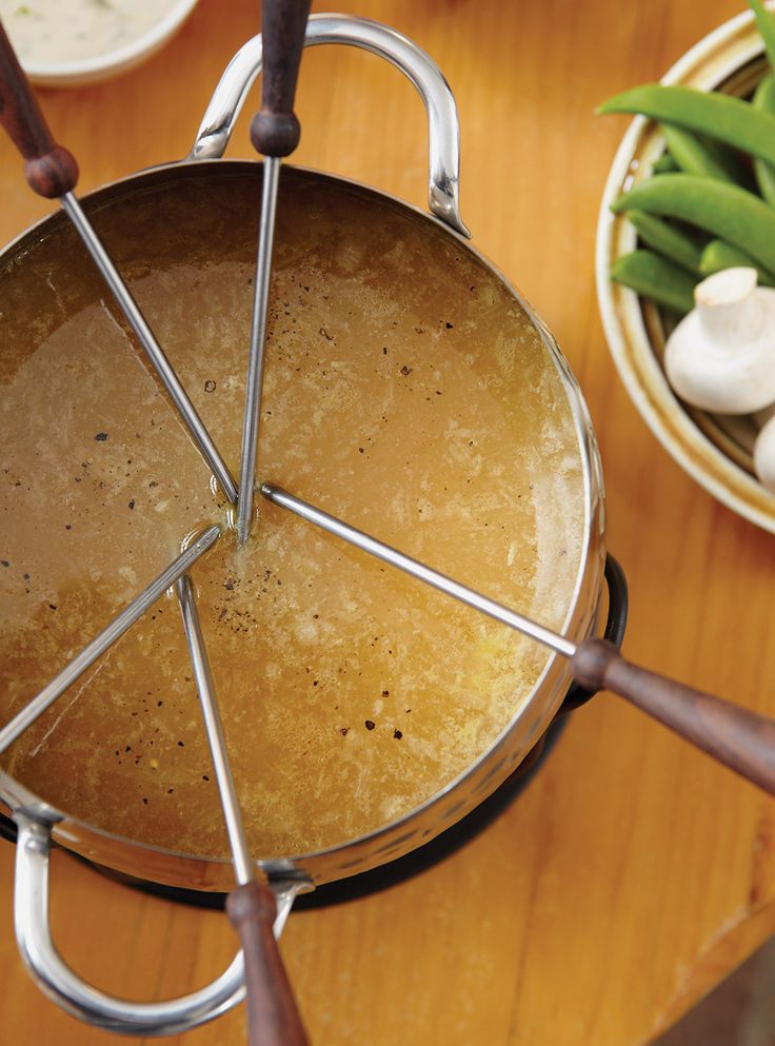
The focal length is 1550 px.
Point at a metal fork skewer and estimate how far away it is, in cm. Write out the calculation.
Location: (256, 349)
Edge pixels: (240, 541), (272, 156)
Size in the image = sqrt((272 - 240)^2 + (541 - 156)^2) = 386 px
True size: about 12.2 cm
Distance = focal length * true size / size in the image = 1550 * 12.2 / 386 = 49.0 cm
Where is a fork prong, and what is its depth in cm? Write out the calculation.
Location: (151, 347)
Edge pixels: (66, 193), (235, 500)
Size in the image = sqrt((235 - 66)^2 + (500 - 193)^2) = 350 px
True size: about 11.0 cm
Distance = focal length * true size / size in the image = 1550 * 11.0 / 350 = 48.7 cm
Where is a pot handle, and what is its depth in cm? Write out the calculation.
Location: (87, 993)
Edge pixels: (14, 909), (229, 1008)
Size in the image = sqrt((229 - 14)^2 + (1008 - 909)^2) = 237 px
True size: about 7.2 cm
Distance = focal length * true size / size in the image = 1550 * 7.2 / 237 = 47.1 cm
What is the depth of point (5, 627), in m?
0.535
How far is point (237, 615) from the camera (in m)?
0.534
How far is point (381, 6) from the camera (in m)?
0.689
